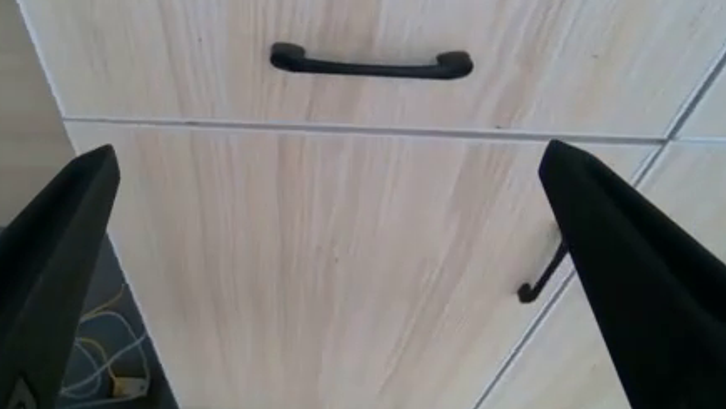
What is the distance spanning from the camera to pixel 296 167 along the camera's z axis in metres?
0.470

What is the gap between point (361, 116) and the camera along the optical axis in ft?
1.388

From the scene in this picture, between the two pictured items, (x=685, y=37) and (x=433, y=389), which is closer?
(x=685, y=37)

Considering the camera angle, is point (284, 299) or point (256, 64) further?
point (284, 299)

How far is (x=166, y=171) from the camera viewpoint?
0.463 metres

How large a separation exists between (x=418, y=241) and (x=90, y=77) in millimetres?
355

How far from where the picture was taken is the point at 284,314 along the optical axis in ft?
2.358

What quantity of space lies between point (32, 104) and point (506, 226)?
918 millimetres

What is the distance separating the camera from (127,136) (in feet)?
1.384

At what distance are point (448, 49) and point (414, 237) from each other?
9.56 inches

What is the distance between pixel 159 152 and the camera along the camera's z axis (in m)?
0.441

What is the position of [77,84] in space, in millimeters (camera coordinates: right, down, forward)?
(-208, -88, 373)

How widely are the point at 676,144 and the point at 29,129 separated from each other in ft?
3.666

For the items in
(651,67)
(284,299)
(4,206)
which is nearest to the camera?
(651,67)

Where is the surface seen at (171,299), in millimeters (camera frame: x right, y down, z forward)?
(-242, 120, 671)

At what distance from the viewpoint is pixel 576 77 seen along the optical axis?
0.415m

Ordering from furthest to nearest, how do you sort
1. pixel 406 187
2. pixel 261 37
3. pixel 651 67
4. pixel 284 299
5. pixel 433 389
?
pixel 433 389 → pixel 284 299 → pixel 406 187 → pixel 651 67 → pixel 261 37

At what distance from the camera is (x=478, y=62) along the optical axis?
15.44 inches

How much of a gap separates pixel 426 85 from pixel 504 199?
0.176 meters

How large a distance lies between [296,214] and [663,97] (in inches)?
12.52

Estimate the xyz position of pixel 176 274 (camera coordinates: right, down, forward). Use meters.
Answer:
(-0.217, 0.082, 0.618)

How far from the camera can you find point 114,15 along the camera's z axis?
329 mm

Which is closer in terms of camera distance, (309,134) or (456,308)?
(309,134)
